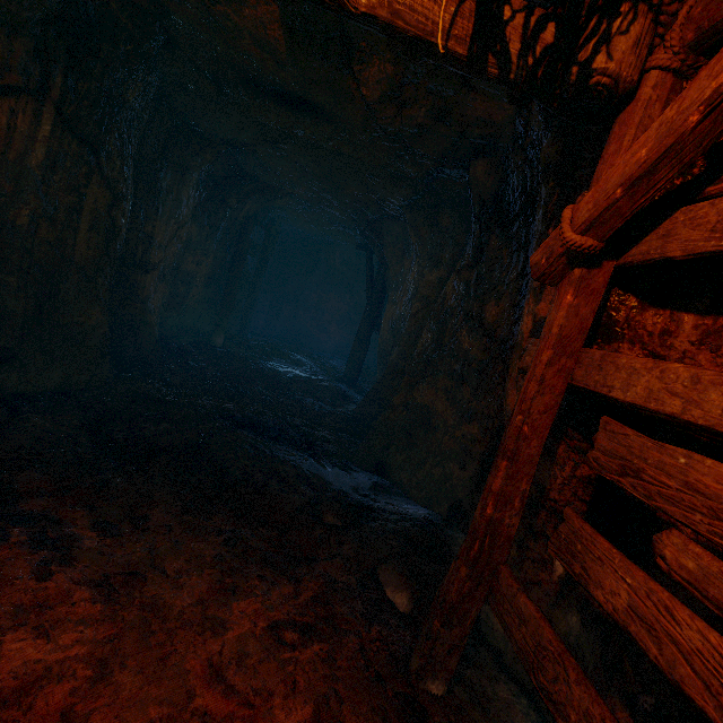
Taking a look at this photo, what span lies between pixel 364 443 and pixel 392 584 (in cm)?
279

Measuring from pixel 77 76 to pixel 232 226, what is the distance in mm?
6108

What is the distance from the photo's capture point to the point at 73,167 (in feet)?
14.0

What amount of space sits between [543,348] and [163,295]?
836 cm

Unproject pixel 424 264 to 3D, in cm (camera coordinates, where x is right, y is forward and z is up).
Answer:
(125, 721, 193)

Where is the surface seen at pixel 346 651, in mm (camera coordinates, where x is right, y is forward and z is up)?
(-98, 2322, -1861)

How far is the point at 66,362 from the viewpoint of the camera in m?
4.74

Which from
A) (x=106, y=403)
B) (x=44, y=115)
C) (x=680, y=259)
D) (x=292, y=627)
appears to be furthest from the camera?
(x=106, y=403)

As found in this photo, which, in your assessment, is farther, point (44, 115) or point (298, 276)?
point (298, 276)

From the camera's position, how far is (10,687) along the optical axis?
1669 mm

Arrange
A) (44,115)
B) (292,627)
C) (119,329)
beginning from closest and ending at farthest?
(292,627)
(44,115)
(119,329)

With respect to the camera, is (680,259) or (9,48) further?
(9,48)

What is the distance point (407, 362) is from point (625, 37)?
528 cm

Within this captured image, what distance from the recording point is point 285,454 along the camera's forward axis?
486 cm

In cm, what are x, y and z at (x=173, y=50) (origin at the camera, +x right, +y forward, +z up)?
(-237, 455, 392)

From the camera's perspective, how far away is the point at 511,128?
3.89 meters

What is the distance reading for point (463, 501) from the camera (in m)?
4.08

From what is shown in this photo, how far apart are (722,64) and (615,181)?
1.46ft

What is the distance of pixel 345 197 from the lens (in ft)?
26.5

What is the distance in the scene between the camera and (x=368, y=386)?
38.8 feet

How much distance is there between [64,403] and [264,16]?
479cm

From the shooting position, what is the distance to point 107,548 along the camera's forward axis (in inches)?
104

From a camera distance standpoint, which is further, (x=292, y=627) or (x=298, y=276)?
(x=298, y=276)
